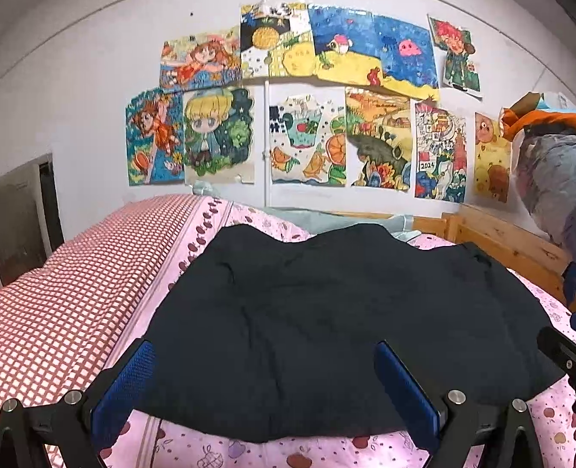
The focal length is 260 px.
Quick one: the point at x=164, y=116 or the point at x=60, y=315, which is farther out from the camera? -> The point at x=164, y=116.
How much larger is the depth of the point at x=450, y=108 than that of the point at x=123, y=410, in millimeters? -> 755 mm.
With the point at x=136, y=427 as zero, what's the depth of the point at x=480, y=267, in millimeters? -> 197 mm.
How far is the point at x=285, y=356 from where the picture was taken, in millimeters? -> 189 mm.
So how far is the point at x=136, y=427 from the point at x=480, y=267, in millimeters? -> 481 mm.
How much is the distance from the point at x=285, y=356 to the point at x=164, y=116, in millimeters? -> 946 mm.
